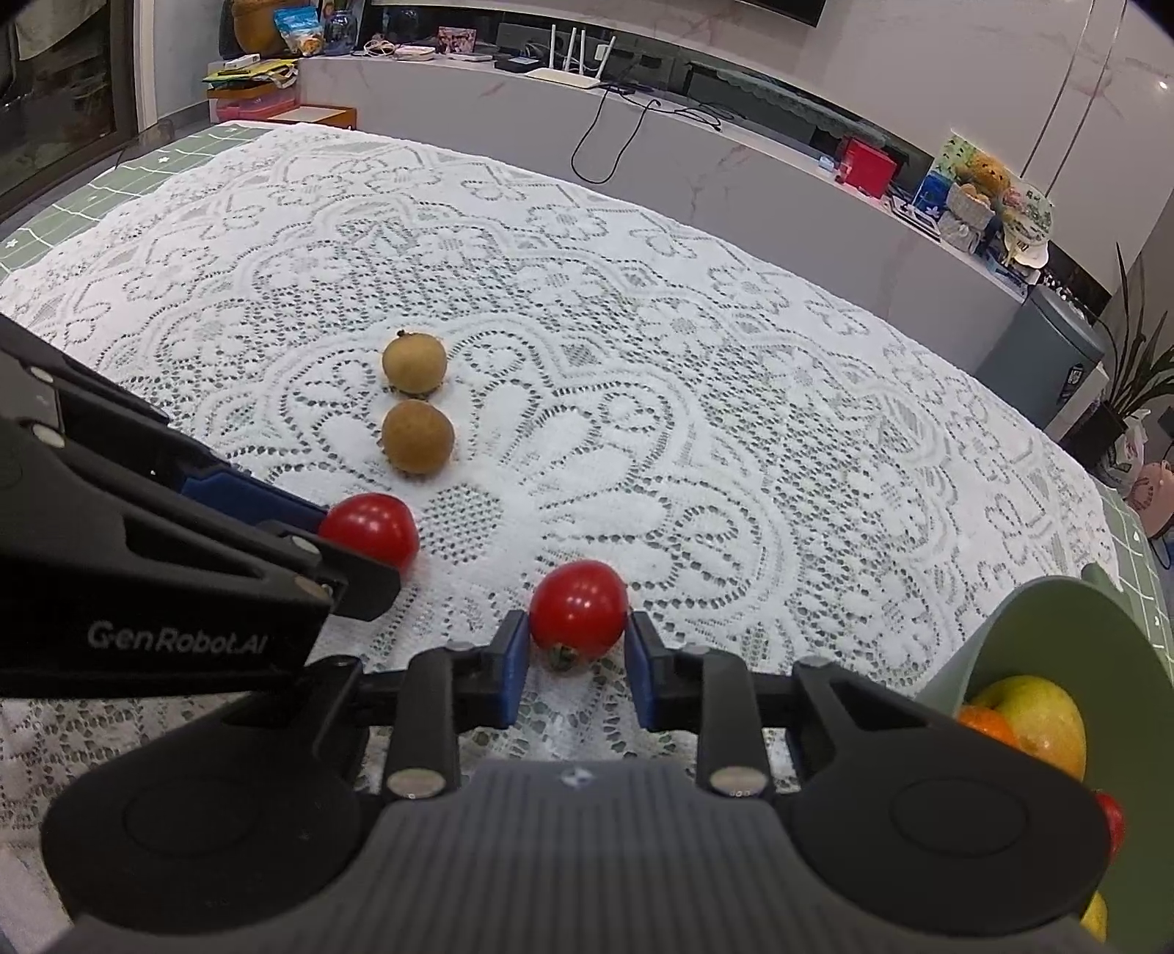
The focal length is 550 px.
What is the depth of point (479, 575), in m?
0.18
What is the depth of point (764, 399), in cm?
27.4
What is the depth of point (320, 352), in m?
0.23
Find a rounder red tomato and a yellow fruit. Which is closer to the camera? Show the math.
Rounder red tomato: pixel (580, 601), depth ≈ 14.3 cm
Yellow fruit: pixel (417, 435), depth ≈ 18.8 cm
Depths: 14.3 < 18.8
Closer to the camera: rounder red tomato
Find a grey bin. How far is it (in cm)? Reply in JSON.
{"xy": [1033, 349], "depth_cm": 93.1}
